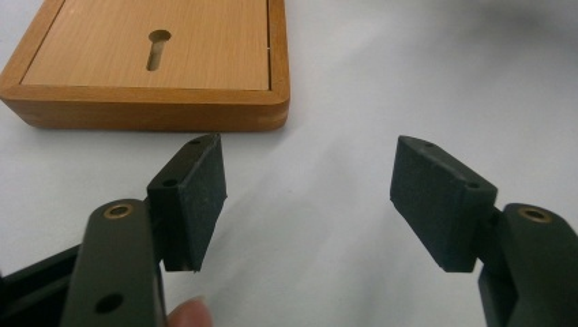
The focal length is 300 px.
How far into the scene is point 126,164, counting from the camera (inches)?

5.1

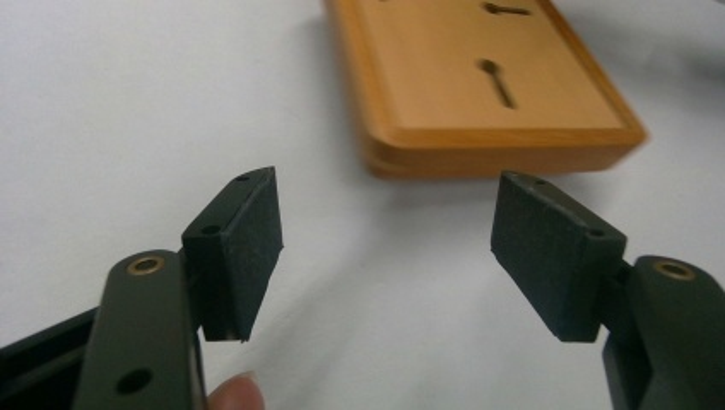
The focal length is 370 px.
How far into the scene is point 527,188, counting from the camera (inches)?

3.7

